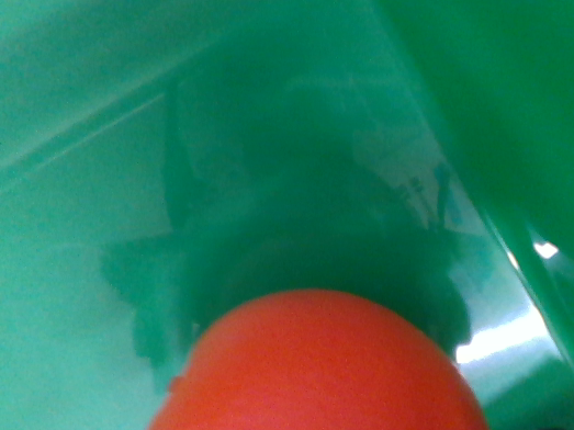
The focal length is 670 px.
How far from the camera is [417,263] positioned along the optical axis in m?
0.17

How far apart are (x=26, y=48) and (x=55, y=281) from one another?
2.20 inches

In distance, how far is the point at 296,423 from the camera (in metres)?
0.11

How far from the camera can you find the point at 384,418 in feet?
0.38

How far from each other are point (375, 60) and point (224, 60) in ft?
0.12

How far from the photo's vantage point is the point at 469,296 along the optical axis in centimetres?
17.0

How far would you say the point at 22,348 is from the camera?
0.17 metres

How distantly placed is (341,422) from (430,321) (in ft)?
0.21

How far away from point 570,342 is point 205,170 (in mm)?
102

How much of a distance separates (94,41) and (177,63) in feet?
0.06

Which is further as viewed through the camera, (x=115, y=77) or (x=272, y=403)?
(x=115, y=77)

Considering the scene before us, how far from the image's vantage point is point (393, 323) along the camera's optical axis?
13.2 centimetres

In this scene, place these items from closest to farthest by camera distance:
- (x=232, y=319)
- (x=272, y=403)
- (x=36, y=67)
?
(x=272, y=403), (x=232, y=319), (x=36, y=67)

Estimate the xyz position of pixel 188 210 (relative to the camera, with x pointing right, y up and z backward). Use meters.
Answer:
(-0.024, 0.001, -0.166)

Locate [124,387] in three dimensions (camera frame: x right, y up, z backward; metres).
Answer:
(-0.041, -0.044, -0.173)

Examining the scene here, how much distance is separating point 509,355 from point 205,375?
0.09 m

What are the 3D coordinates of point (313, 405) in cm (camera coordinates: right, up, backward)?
(0.5, -3.3, -11.5)

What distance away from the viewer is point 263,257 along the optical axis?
0.551ft

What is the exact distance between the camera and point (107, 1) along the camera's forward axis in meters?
0.16

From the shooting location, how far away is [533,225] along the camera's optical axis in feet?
0.51

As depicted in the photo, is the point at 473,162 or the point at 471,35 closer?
the point at 471,35

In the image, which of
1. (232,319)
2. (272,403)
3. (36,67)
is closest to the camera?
(272,403)
